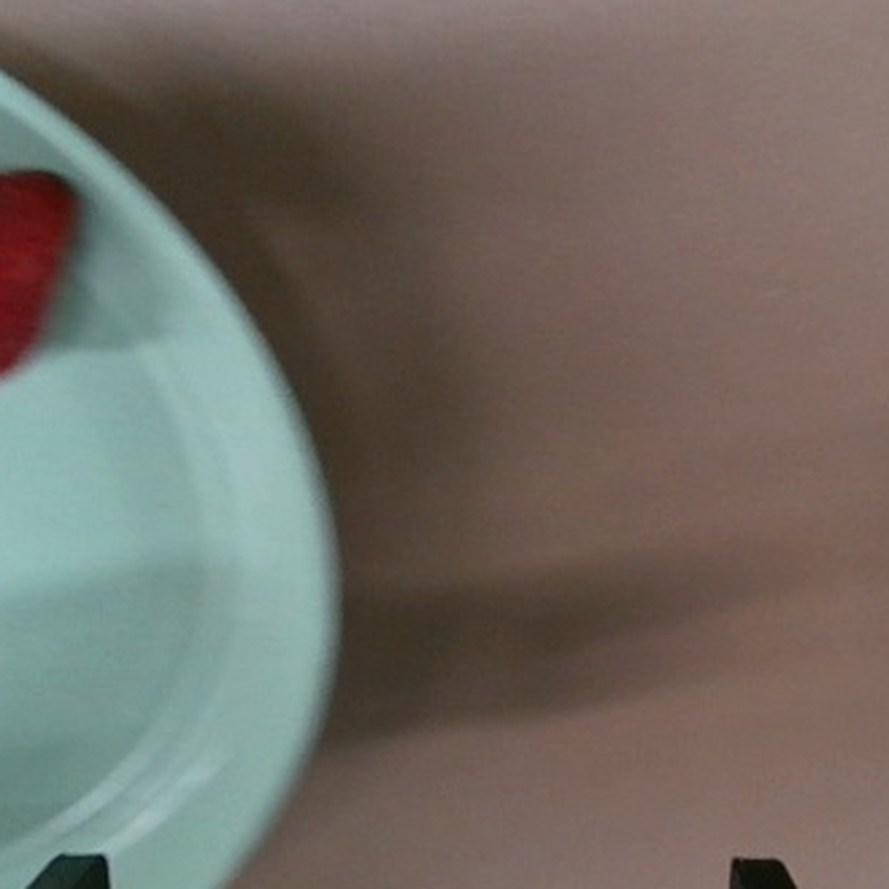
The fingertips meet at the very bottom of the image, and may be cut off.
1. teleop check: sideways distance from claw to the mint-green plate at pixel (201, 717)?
left: 44 mm
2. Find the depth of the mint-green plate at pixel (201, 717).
196 mm
